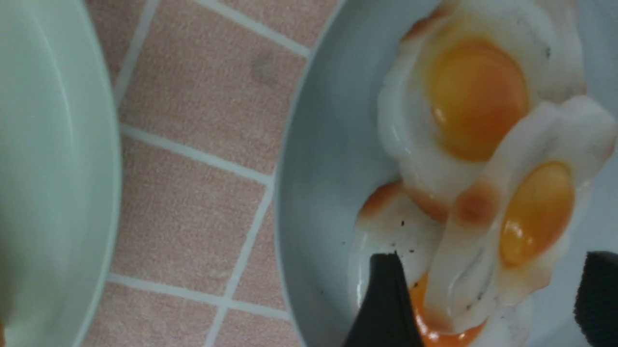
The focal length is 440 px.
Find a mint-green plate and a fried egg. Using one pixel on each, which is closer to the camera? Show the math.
Mint-green plate: at (61, 180), depth: about 11.4 cm
Fried egg: at (490, 57), depth: about 14.0 cm
Depths: 11.4 < 14.0
Answer: mint-green plate
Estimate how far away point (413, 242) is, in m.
0.151
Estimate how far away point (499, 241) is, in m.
0.140
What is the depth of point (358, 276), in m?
0.153
